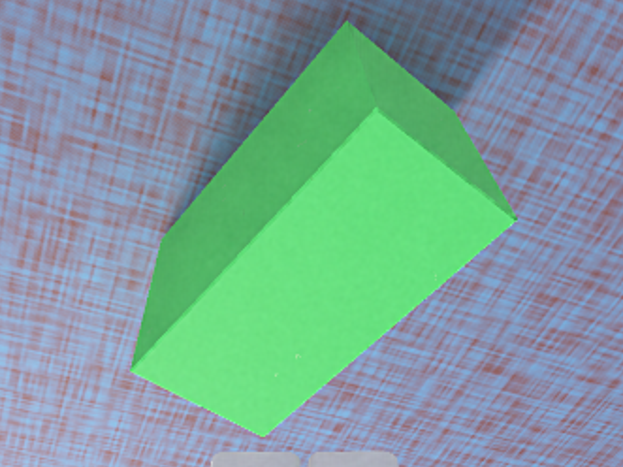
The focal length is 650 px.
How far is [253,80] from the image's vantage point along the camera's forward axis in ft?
0.59

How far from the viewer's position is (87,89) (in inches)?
7.00

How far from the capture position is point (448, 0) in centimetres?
17.0

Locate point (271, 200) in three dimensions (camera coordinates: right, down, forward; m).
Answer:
(-0.009, -0.007, 0.143)

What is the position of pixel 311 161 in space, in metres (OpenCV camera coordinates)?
(0.000, -0.015, 0.137)

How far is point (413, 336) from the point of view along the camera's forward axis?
237 mm

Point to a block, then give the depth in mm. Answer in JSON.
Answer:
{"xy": [315, 238], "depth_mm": 140}

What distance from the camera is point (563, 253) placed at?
8.63 inches

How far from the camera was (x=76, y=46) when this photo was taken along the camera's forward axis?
0.17 meters

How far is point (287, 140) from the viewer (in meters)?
0.16

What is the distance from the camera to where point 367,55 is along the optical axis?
0.16m
